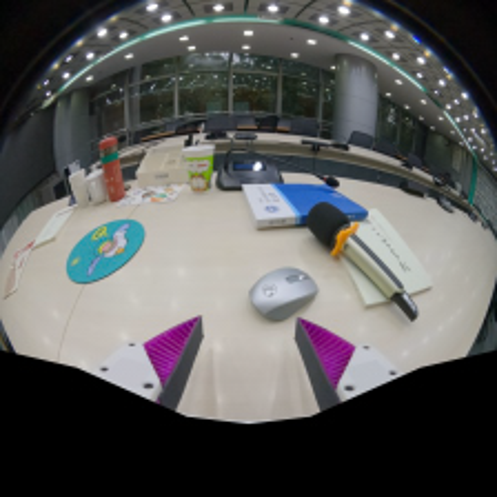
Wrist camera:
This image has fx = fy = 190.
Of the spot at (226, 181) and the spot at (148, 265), the spot at (148, 265) is lower.
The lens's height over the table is 22 centimeters.
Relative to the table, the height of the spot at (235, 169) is 5 centimeters.
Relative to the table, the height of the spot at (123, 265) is 0 centimeters.
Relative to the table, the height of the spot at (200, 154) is 12 centimeters.
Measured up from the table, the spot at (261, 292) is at 3 centimeters.
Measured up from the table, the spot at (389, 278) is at 4 centimeters.
